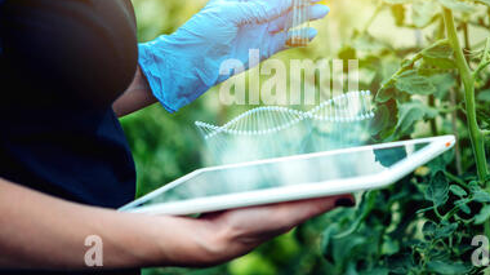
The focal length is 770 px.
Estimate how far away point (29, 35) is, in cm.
53.7
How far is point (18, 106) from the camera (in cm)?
53.7
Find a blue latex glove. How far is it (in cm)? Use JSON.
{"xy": [226, 34], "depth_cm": 68.3}
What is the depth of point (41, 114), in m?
0.547
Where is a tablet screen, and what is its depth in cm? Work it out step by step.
Pixel: (285, 173)
Opposite edges: (138, 204), (430, 142)
Span in the image = √((430 - 138)² + (204 - 142)²) = 299 px
Real span ≈ 21.5 cm
Distance from the camera = focal length · real span / span in the image = 770 · 21.5 / 299 = 55.4 cm
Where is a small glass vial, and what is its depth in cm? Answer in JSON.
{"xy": [298, 14], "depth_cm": 69.8}
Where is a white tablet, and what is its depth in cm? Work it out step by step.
Pixel: (290, 177)
Opposite edges: (120, 208), (453, 143)
Span in the image = √((453 - 120)² + (208 - 143)²) = 339 px
Real span ≈ 23.5 cm
Distance from the camera = focal length · real span / span in the image = 770 · 23.5 / 339 = 53.4 cm
